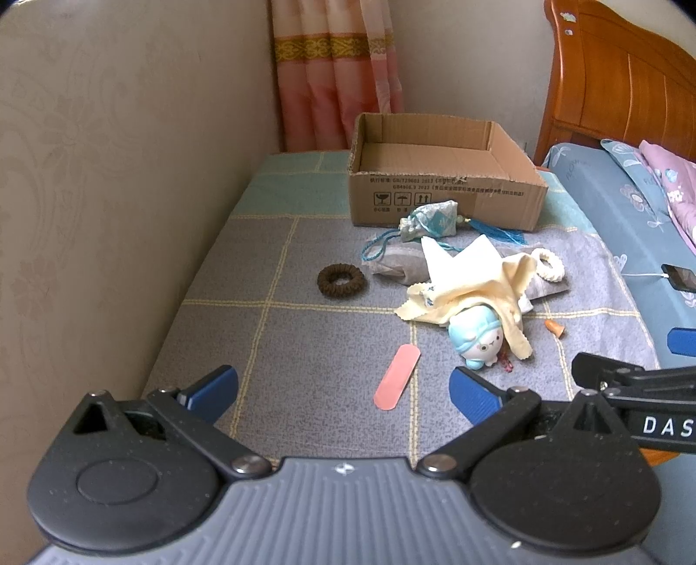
Moving the brown scrunchie @ <337, 271> over to the tassel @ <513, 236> requires a horizontal shift in the frame to the right.
The horizontal direction the brown scrunchie @ <337, 271> must move in the image to reach the cream scrunchie @ <552, 273> is right.
In the photo, the blue-white squishy toy appears, relative to the brown scrunchie @ <337, 271>, more to the right.
